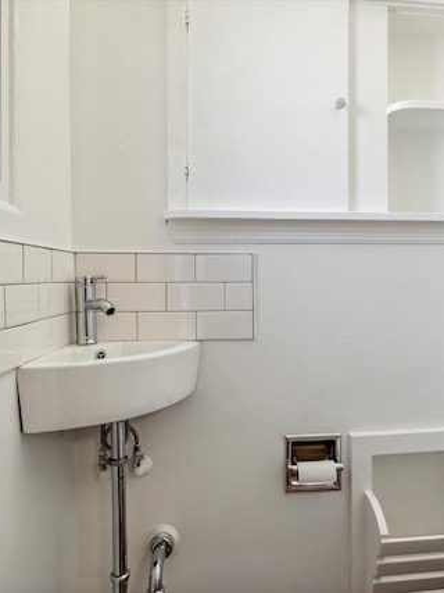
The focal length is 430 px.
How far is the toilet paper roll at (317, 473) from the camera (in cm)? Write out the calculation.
Opposite edges: (297, 473), (336, 472)
Real span ≈ 11.3 cm
Span in the image = √((336 - 297)² + (473 - 472)²) = 39 px
Depth = focal length · real span / span in the image = 430 · 11.3 / 39 = 124.6 cm
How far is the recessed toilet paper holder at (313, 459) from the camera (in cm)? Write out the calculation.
Opposite edges: (285, 464), (343, 464)
Real span ≈ 17.6 cm
Span in the image = 343 - 285 = 58 px
Depth = focal length · real span / span in the image = 430 · 17.6 / 58 = 130.5 cm
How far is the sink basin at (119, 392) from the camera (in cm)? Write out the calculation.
Opposite edges: (17, 393), (197, 374)
Real span ≈ 37.8 cm
Span in the image = √((197 - 17)² + (393 - 374)²) = 181 px
Depth = focal length · real span / span in the image = 430 · 37.8 / 181 = 89.8 cm
